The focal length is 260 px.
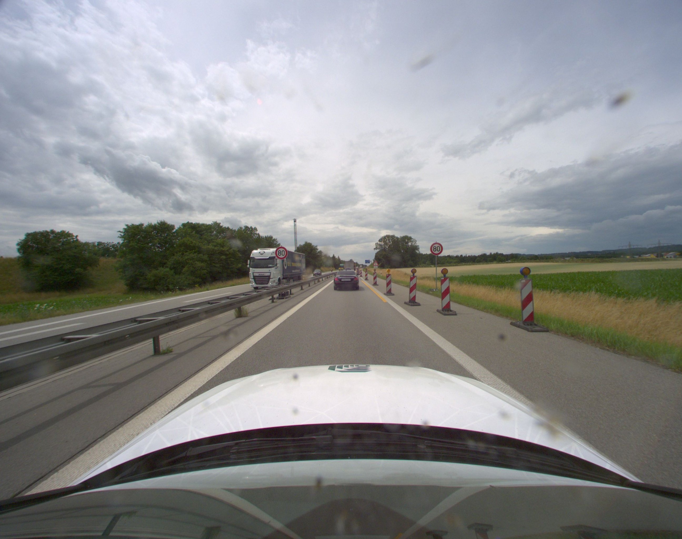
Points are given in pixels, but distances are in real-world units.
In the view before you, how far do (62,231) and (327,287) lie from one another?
69023mm

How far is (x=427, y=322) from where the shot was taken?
22.9 ft

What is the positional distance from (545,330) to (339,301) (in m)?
7.77

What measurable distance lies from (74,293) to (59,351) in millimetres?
67968

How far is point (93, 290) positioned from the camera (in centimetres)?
5207

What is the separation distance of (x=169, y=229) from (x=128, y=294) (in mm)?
16658

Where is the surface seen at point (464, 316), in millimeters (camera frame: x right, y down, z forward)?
(3615, 1453, 7803)

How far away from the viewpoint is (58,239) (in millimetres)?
53627

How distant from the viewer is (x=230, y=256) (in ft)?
213

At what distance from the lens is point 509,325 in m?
6.45

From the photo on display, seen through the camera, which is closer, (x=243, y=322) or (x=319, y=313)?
(x=243, y=322)

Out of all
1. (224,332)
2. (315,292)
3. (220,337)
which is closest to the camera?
(220,337)

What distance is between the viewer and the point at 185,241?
56509 mm

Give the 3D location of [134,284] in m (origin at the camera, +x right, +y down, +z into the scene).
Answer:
(-43.54, 3.25, 52.56)

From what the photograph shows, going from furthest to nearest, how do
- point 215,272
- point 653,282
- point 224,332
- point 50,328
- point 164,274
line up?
1. point 215,272
2. point 164,274
3. point 653,282
4. point 50,328
5. point 224,332

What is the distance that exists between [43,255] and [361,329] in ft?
244

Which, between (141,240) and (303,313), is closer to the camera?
(303,313)

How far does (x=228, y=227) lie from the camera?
73748mm

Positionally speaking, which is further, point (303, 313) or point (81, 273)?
point (81, 273)

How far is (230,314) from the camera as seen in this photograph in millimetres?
10438

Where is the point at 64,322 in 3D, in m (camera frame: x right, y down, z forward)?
(-10.51, 2.00, 9.53)

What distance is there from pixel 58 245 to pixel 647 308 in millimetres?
85587

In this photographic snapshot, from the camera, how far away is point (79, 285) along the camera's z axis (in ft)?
177
